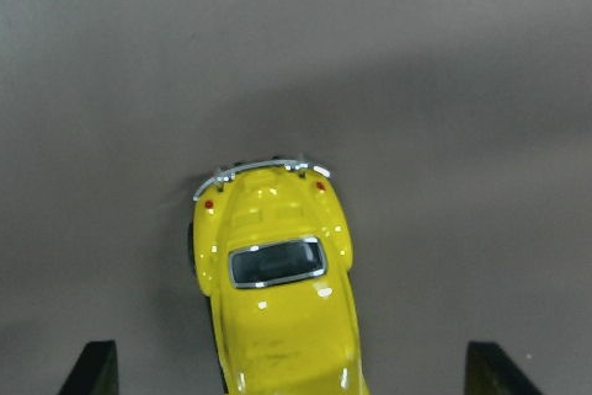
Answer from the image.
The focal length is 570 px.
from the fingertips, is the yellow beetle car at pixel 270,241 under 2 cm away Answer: No.
